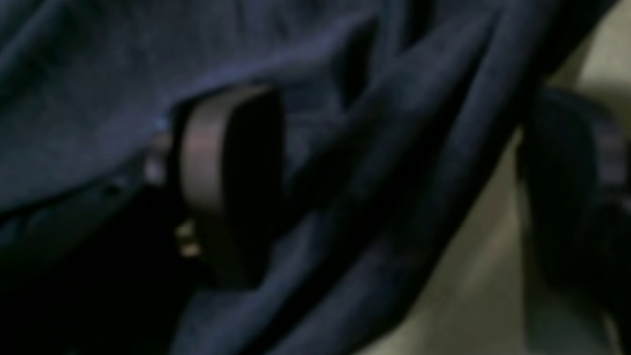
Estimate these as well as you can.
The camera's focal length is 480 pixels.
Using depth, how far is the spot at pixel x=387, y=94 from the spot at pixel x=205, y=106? 42 mm
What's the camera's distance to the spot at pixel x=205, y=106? 87 mm
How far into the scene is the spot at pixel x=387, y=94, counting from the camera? 109 mm
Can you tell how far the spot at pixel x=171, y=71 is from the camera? 141 mm
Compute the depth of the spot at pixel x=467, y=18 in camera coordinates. 106 mm
